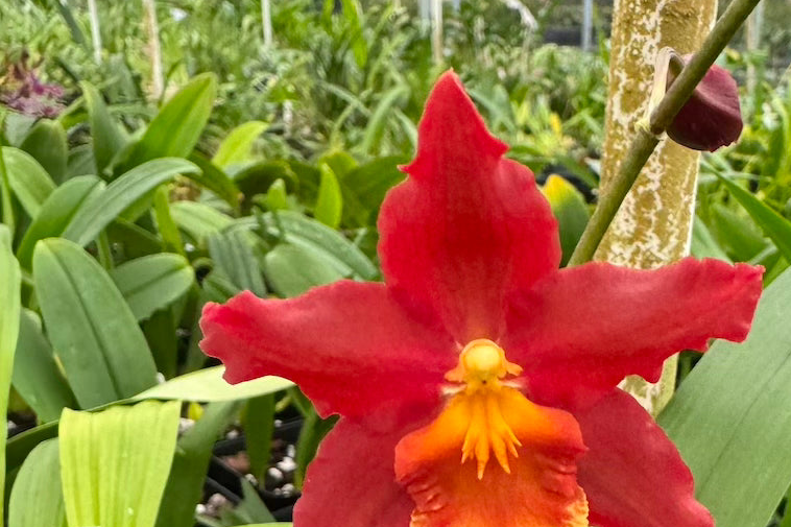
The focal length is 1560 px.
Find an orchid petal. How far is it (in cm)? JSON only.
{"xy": [465, 222], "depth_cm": 24.8}
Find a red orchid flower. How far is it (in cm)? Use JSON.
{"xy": [482, 389], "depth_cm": 26.2}
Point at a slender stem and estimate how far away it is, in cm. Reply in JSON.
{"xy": [710, 55], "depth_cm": 22.9}
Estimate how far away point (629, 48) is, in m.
0.322
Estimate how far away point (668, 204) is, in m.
0.334
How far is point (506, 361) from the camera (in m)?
0.258
